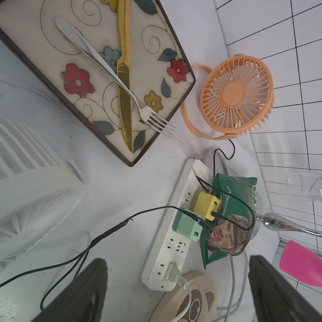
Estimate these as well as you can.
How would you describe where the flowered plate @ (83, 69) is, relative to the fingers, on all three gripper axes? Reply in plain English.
Should be 101 mm to the left, 81 mm up and 181 mm forward.
